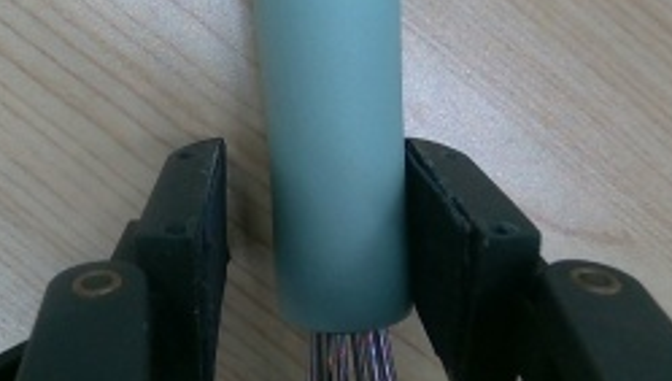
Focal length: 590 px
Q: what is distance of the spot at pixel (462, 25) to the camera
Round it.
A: Approximately 0.11 m.
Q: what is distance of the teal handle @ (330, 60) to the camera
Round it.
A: Approximately 0.08 m.
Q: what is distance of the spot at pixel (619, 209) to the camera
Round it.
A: Approximately 0.12 m.
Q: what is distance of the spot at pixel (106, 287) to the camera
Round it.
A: Approximately 0.07 m.
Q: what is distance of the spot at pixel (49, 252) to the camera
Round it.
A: Approximately 0.10 m.
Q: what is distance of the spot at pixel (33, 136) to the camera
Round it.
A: Approximately 0.10 m.
